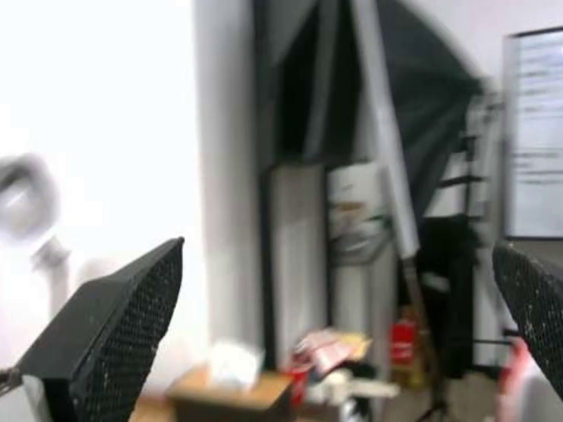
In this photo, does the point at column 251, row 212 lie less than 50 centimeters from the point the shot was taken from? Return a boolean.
False
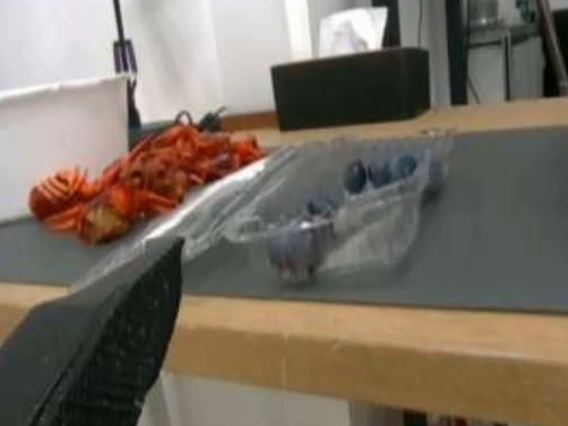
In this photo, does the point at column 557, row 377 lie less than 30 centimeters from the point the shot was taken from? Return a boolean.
True
